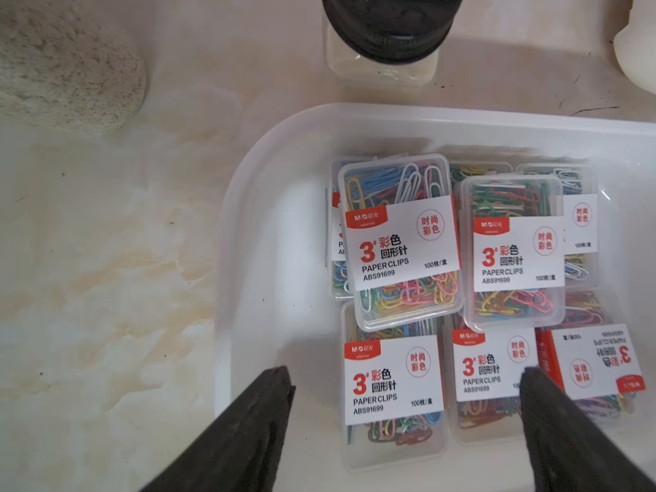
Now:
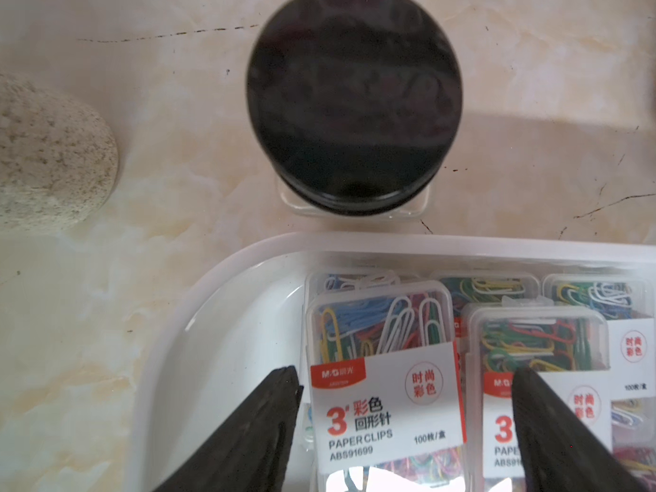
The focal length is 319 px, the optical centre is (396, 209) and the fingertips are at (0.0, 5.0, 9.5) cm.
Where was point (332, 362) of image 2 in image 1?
[362, 209]
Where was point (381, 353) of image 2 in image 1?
[398, 203]
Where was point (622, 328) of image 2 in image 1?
[573, 201]
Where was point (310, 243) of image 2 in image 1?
[341, 112]
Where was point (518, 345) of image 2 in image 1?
[498, 203]
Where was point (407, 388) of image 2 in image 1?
[418, 228]
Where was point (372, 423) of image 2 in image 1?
[393, 253]
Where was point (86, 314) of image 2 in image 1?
[130, 208]
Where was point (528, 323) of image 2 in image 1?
[505, 187]
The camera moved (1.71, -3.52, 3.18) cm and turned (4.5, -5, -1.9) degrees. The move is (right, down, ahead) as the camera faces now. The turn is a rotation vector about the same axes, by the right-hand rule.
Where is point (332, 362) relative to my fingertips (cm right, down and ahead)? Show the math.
Same point in image 1: (362, 209)
Lens distortion: small
Without the rotation = (362, 209) rotated by (-4.5, 5, 1.9) degrees = (390, 233)
Shift in y = 233 − 362 = -129 px
Pixels from centre = 233 − 209 = 24 px
Depth = (focal length × move down − pixels from centre × move ahead) ÷ shift = (319 × (-3.52) − 24 × 3.18) ÷ (-129) = (-1122.88 − 76.32) ÷ (-129) = -1199.2 ÷ (-129) = 9.3 cm
Right of the camera ≈ -1.9 cm
Down from the camera ≈ 4.2 cm
From the fingertips = (right, down, depth) − fingertips = (-1.9, 4.2, 9.3) − (0.0, 5.0, 9.5) = (-1.9, -0.8, -0.2) cm
If I closed now, would that point be between the fingertips? yes
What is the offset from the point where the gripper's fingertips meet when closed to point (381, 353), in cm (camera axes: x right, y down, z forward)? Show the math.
Same point in image 1: (398, 203)
Lens distortion: small
Without the rotation = (398, 203) rotated by (-4.5, 5, 1.9) degrees = (426, 229)
Shift in y = 229 − 353 = -124 px
Pixels from centre = 229 − 209 = 20 px
Depth = (focal length × move down − pixels from centre × move ahead) ÷ shift = (319 × (-3.52) − 20 × 3.18) ÷ (-124) = (-1122.88 − 63.6) ÷ (-124) = -1186.48 ÷ (-124) = 9.6 cm
Right of the camera ≈ -0.5 cm
Down from the camera ≈ 4.0 cm
From the fingertips = (right, down, depth) − fingertips = (-0.5, 4.0, 9.6) − (0.0, 5.0, 9.5) = (-0.5, -1.0, 0.1) cm
If I closed now, would that point be between the fingertips? yes
